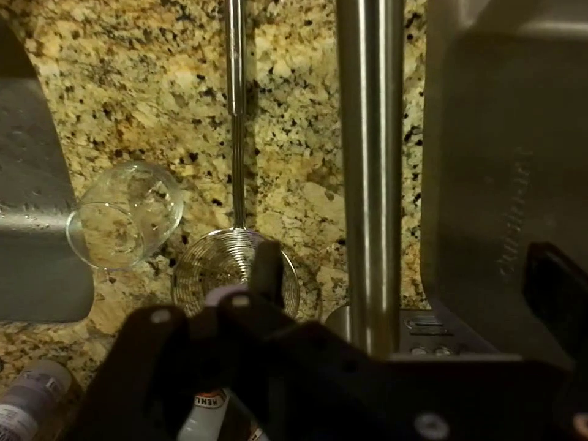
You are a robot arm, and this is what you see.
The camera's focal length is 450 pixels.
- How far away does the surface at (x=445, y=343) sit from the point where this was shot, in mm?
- Somewhere near 463 mm.
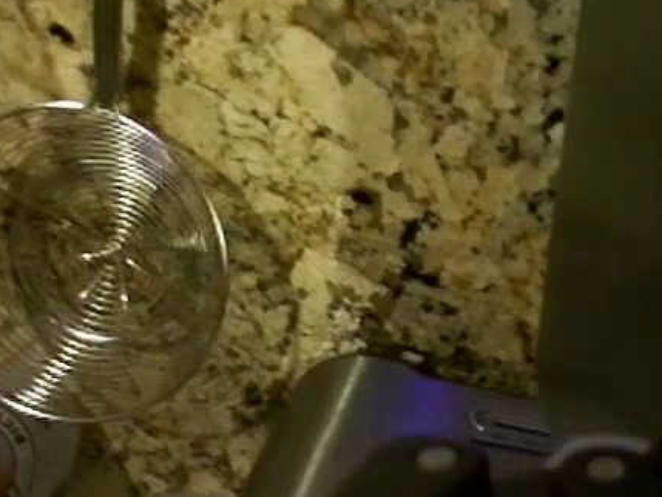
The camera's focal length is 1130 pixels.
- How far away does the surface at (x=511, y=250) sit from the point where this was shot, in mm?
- Somewhere near 511 mm.
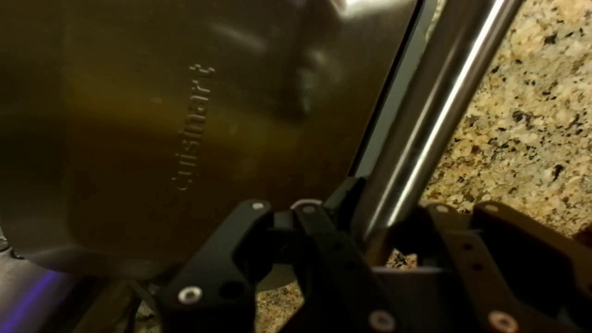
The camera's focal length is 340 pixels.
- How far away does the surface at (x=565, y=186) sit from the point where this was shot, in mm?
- Somewhere near 416 mm.
